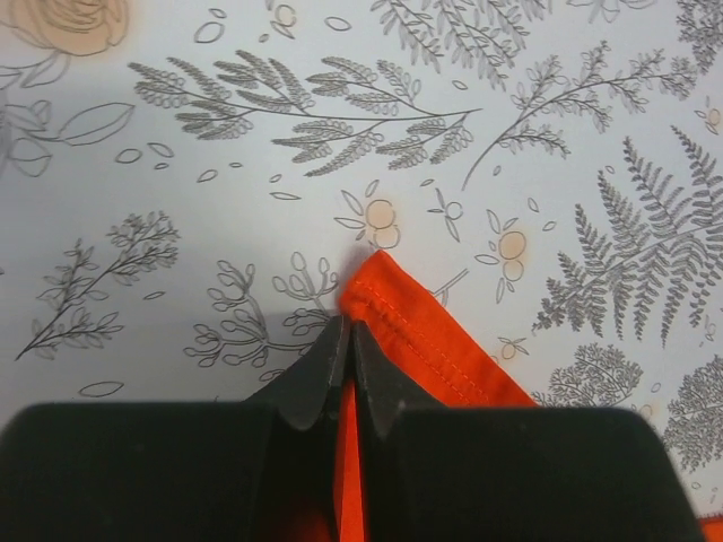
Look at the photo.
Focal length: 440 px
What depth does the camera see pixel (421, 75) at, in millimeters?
It's 150 millimeters away.
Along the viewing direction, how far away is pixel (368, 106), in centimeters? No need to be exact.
Estimated at 14 centimeters.
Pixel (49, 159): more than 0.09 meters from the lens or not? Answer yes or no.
Yes.
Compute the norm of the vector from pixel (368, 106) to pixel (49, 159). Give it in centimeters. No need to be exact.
Just about 9 centimeters.
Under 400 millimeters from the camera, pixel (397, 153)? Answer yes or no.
Yes.
